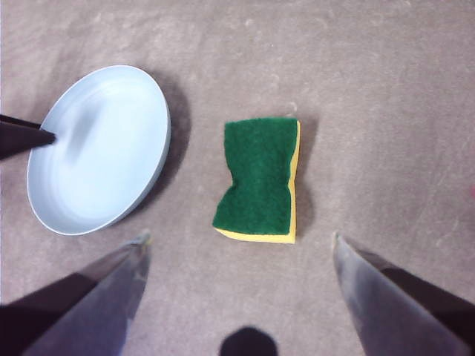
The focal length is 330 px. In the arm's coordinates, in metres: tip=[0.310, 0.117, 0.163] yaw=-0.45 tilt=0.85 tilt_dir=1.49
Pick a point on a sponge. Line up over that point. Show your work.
Sponge: pixel (257, 181)
Going straight down, the gripper lands at: (313, 281)
Error right in the picture ≈ -0.032 m
Error up in the picture ≈ 0.076 m
Picture right, in the arm's axes = (cos(yaw), sin(yaw)) = (cos(-0.45), sin(-0.45)) = (0.900, -0.435)
Picture up, in the arm's axes = (-sin(yaw), cos(yaw)) = (0.435, 0.900)
Move = error right × picture right + error up × picture up = -0.032 × (0.900, -0.435) + 0.076 × (0.435, 0.900) = (0.004, 0.082) m
Goal = tip + move = (0.310, 0.117) + (0.004, 0.082) = (0.314, 0.199) m
Length of the move = √(0.004² + 0.082²) = 0.082 m
Lined up already (within 0.02 m)? 0.082 ≥ 0.02, so no
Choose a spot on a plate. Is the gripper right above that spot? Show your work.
Plate: pixel (100, 147)
Going straight down, the gripper lands at: (313, 281)
Error right in the picture ≈ -0.239 m
Error up in the picture ≈ 0.160 m
Picture right, in the arm's axes = (cos(yaw), sin(yaw)) = (cos(-0.45), sin(-0.45)) = (0.900, -0.435)
Picture up, in the arm's axes = (-sin(yaw), cos(yaw)) = (0.435, 0.900)
Move = error right × picture right + error up × picture up = -0.239 × (0.900, -0.435) + 0.160 × (0.435, 0.900) = (-0.145, 0.248) m
Goal = tip + move = (0.310, 0.117) + (-0.145, 0.248) = (0.165, 0.365) m
Length of the move = √((-0.145)² + 0.248²) = 0.287 m
Lined up (within 0.02 m)? 0.287 ≥ 0.02, so no
